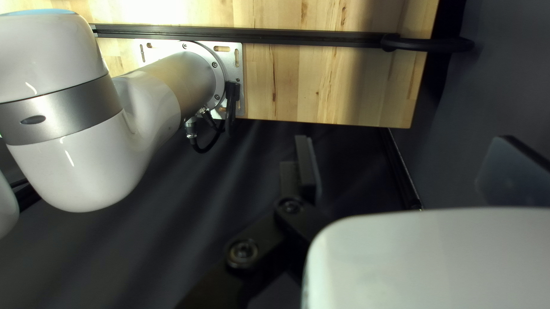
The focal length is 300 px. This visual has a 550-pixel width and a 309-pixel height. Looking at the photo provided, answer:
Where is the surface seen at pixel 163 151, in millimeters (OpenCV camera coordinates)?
(-305, -3, 852)

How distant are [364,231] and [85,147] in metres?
0.264

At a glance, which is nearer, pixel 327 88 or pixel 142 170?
pixel 142 170

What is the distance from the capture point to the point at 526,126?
0.376m

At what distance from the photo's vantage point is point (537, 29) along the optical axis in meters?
0.359

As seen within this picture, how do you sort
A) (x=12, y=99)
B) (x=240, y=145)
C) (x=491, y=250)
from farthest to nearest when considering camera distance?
(x=240, y=145) > (x=12, y=99) > (x=491, y=250)

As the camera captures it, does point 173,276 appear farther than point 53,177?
Yes

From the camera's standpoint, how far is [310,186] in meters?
0.108

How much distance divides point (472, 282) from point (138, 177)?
0.306m

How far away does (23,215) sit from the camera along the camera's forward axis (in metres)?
0.618

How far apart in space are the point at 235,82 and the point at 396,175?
473 millimetres

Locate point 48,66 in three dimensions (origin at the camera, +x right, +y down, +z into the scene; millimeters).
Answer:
(-171, -66, 232)

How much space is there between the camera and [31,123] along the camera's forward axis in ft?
0.807

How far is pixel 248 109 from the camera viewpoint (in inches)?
21.38

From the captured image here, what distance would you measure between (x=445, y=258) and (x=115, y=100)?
0.288 m

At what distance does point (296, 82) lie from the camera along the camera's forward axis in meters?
0.507

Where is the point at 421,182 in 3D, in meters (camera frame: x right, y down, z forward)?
(0.325, 0.065, 0.664)

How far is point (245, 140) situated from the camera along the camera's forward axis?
3.080ft

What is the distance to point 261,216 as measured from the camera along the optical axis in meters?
0.654

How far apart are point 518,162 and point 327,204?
1.809 feet

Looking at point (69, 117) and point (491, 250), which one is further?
point (69, 117)

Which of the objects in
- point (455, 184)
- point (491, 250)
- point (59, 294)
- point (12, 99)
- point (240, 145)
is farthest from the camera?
point (240, 145)

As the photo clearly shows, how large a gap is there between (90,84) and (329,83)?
352 millimetres
